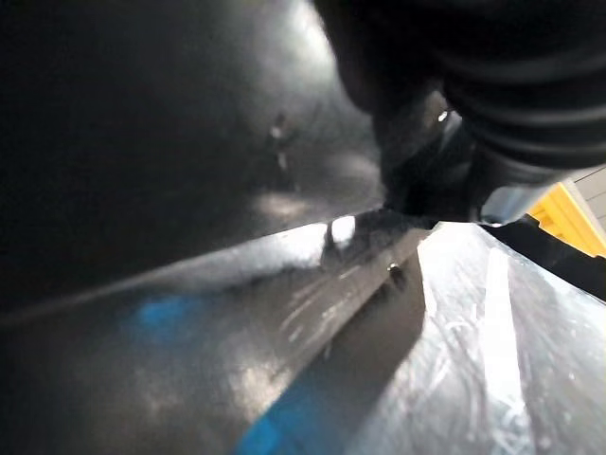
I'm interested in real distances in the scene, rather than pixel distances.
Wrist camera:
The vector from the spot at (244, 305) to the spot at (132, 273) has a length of 0.028 meters.
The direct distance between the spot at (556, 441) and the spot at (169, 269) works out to 0.126 meters.
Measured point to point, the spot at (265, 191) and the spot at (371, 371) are 0.064 meters apart.
